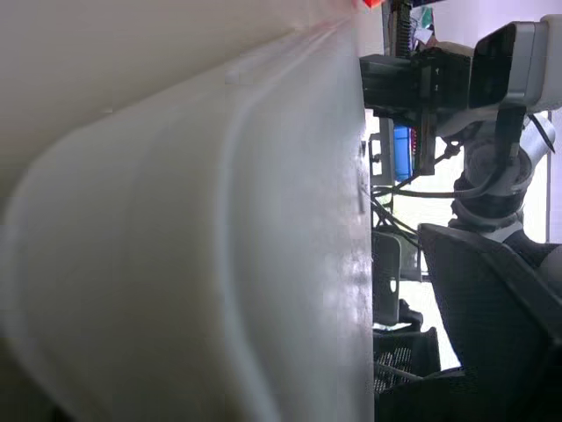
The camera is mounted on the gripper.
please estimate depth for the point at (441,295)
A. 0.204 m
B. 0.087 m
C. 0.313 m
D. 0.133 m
B
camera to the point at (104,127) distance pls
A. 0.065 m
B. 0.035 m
A
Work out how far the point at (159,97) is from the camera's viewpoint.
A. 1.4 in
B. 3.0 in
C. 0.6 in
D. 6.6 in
B
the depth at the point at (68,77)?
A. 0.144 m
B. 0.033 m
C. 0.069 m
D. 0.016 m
C
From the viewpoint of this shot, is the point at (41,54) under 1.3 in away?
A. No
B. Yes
A
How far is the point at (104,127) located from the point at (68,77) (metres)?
0.015 m.
